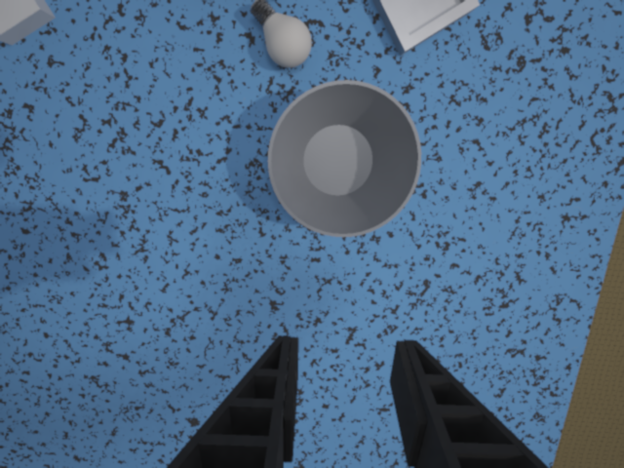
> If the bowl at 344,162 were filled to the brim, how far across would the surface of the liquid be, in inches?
4.6 inches
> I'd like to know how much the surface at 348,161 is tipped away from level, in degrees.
0 degrees
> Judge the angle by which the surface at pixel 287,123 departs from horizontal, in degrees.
70 degrees
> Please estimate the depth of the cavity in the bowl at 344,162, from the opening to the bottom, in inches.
2.3 inches
